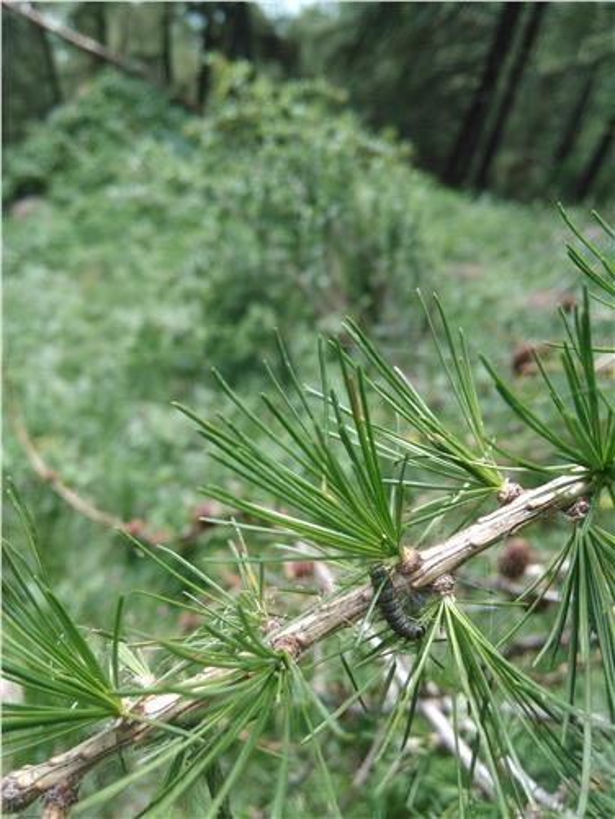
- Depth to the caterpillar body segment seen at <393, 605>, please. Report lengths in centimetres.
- It's roughly 15.4 centimetres from the lens.
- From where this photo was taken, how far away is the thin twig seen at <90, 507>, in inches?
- Approximately 12.6 inches.
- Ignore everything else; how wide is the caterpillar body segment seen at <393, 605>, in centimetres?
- I'd put it at 0.3 centimetres.
